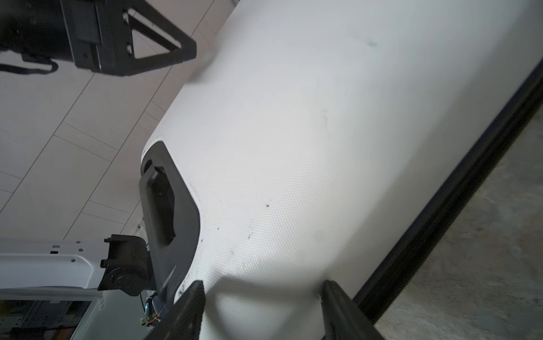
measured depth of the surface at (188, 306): 3 inches.
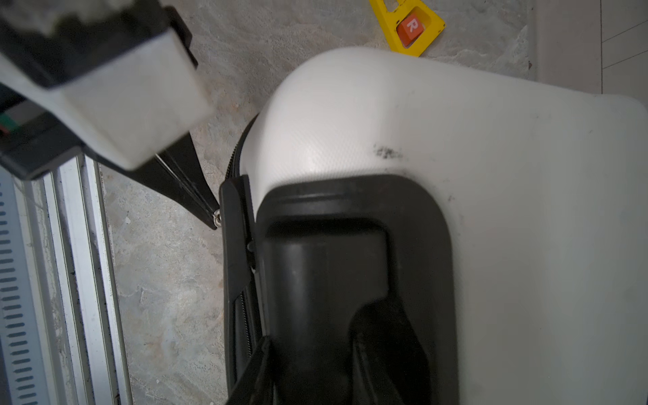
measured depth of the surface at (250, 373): 3 inches.
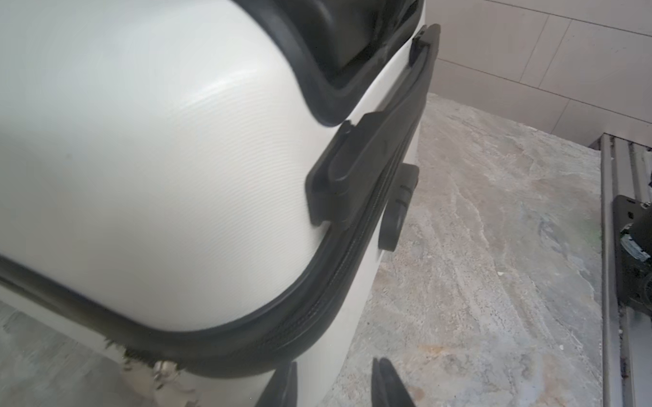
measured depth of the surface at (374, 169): 6 inches.
